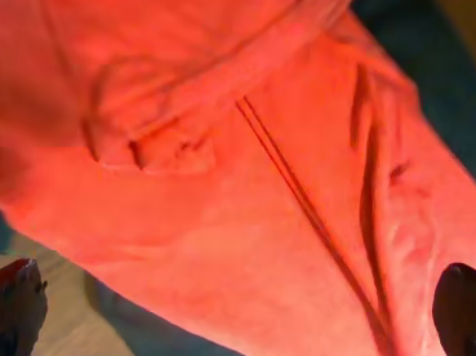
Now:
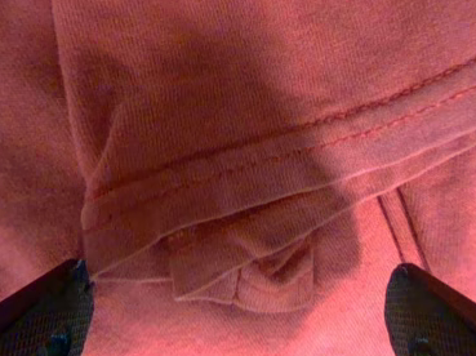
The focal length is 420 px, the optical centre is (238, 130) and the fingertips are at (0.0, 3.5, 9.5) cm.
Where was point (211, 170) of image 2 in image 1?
[152, 103]
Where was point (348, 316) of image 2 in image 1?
[236, 170]
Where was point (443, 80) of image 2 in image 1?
[249, 42]
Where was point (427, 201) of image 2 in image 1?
[258, 101]
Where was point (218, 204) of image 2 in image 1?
[160, 118]
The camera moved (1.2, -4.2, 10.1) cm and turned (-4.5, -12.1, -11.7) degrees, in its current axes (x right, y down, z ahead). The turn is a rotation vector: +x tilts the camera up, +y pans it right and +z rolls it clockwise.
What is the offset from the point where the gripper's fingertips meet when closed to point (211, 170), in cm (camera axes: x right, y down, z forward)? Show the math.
Same point in image 1: (152, 103)
Lens distortion: small
With the camera's turn undone = (152, 103) rotated by (4.5, 12.1, 11.7) degrees = (251, 63)
Disparity in y = 63 - 170 = -107 px
Pixels from centre = 63 - 130 = -67 px
Depth = (focal length * move down - pixels from centre * move ahead) / disparity = (420 * (-4.2) - (-67) * 10.1) / (-107) = (-1764 - (-676.7)) / (-107) = -1087.3 / (-107) = 10.2 cm
Right of the camera = (x - centre x) * depth / focal length = (211 - 238) * 10.2 / 420 = -0.7 cm
Down from the camera = (y - centre y) * depth / focal length = (170 - 130) * 10.2 / 420 = 1.0 cm
Offset = (right, down, depth) - fingertips = (-0.7, 1.0, 10.2) - (0.0, 3.5, 9.5) = (-0.7, -2.5, 0.7) cm
Would closing now pinch that exact spot? no
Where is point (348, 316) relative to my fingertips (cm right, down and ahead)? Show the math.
Same point in image 1: (236, 170)
Lens distortion: small
With the camera's turn undone = (236, 170) rotated by (4.5, 12.1, 11.7) degrees = (320, 145)
Disparity in y = 145 - 316 = -171 px
Pixels from centre = 145 - 130 = 15 px
Depth = (focal length * move down - pixels from centre * move ahead) / disparity = (420 * (-4.2) - 15 * 10.1) / (-171) = (-1764 - 151.5) / (-171) = -1915.5 / (-171) = 11.2 cm
Right of the camera = (x - centre x) * depth / focal length = (348 - 238) * 11.2 / 420 = 2.9 cm
Down from the camera = (y - centre y) * depth / focal length = (316 - 130) * 11.2 / 420 = 5.0 cm
Offset = (right, down, depth) - fingertips = (2.9, 5.0, 11.2) - (0.0, 3.5, 9.5) = (2.9, 1.5, 1.7) cm
Would closing now pinch that exact spot? no
